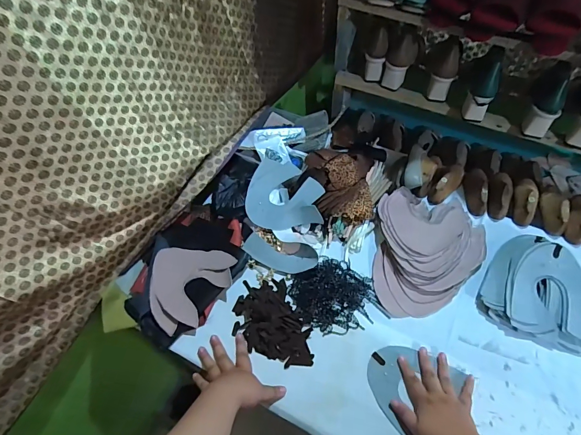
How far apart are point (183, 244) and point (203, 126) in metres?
0.274

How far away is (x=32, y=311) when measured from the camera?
2.065 ft

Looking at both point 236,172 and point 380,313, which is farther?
point 236,172

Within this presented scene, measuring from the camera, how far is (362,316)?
676mm

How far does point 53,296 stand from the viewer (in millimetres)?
660

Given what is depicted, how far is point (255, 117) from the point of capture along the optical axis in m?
0.925

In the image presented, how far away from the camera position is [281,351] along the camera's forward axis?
2.094 ft

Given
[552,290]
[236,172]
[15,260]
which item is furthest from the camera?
[236,172]

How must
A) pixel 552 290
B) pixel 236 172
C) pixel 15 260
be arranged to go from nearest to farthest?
pixel 15 260 < pixel 552 290 < pixel 236 172

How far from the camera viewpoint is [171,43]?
64.6cm

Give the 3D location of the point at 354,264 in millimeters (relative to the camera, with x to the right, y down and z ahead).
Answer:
(139, 103, 743)

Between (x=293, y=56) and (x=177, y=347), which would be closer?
(x=177, y=347)

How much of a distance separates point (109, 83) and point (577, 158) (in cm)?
126.8

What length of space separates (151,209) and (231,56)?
0.401m

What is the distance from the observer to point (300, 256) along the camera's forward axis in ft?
2.478

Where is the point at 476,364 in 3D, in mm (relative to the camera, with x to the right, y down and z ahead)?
(338, 268, 621)

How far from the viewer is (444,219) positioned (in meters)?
0.743

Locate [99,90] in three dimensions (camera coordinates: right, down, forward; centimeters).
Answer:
(-31.7, -21.1, 56.6)

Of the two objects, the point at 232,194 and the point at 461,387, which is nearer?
the point at 461,387

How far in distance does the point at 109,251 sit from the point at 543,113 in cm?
96.6

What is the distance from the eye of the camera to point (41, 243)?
57.8 centimetres

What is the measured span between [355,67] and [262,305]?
71.5 centimetres

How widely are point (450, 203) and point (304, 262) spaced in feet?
1.255
